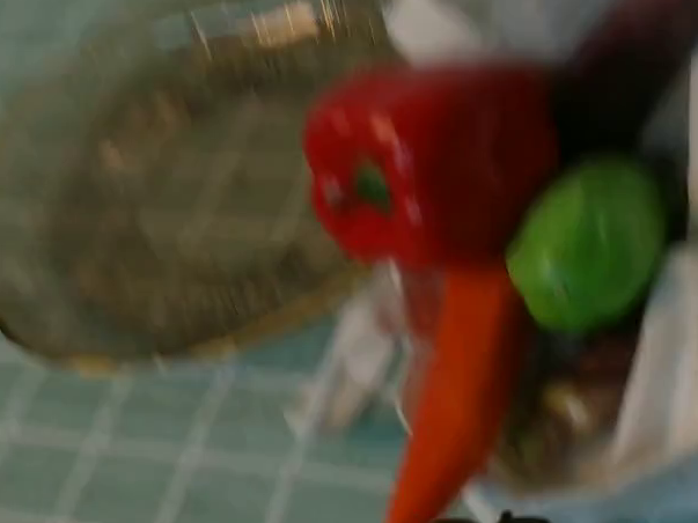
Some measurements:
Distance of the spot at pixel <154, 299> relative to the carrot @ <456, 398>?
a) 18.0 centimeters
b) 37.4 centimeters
a)
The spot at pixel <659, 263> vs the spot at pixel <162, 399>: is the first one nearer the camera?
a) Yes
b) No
a)
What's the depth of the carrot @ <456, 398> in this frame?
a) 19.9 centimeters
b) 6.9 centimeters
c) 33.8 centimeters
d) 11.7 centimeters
c)
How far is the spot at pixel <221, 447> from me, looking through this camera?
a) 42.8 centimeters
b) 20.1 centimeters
a)
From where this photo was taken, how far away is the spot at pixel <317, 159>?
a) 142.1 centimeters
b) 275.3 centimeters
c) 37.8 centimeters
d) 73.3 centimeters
c)
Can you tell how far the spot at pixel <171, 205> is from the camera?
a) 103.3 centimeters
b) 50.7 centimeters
b)
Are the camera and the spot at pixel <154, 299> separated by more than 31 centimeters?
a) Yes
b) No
a)
